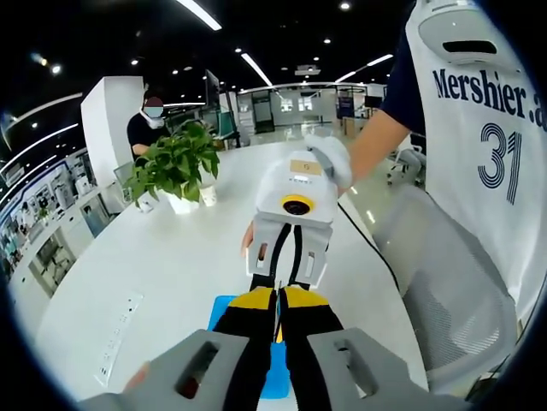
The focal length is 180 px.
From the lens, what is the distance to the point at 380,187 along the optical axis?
2338 millimetres

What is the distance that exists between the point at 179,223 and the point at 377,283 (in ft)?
2.122

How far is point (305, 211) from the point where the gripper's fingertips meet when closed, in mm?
70

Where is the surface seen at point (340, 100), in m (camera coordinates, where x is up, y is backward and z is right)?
(3.566, -5.033, 2.176)

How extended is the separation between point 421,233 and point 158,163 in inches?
29.81

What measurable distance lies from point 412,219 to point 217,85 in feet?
6.532

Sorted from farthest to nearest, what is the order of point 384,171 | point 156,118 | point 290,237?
point 384,171 → point 156,118 → point 290,237

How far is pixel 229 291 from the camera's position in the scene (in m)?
0.339

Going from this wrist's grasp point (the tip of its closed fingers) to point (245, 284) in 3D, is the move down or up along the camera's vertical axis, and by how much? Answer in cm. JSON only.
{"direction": "down", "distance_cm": 10.5}

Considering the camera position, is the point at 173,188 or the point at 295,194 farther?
the point at 173,188

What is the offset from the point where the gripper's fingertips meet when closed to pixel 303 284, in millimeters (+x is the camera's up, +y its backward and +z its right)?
(-19, -52, 24)

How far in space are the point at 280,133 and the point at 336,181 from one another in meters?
5.759

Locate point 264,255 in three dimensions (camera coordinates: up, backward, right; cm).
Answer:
(-5.0, -18.0, -1.2)

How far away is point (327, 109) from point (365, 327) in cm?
627.8

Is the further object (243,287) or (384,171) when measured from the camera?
(384,171)

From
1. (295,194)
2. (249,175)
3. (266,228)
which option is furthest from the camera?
(249,175)

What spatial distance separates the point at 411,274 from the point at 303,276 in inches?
11.04

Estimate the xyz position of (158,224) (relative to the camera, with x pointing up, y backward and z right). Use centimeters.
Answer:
(-7.2, -61.2, -47.1)

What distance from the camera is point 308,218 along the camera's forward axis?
165 mm

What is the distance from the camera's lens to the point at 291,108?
17.272ft

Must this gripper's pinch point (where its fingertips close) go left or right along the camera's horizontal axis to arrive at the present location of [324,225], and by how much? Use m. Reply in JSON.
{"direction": "right", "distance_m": 0.046}

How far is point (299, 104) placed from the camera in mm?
5199

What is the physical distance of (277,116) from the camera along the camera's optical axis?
539.1 centimetres

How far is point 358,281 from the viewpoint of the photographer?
318 mm

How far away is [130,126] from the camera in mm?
1012

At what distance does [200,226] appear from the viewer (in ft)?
1.862
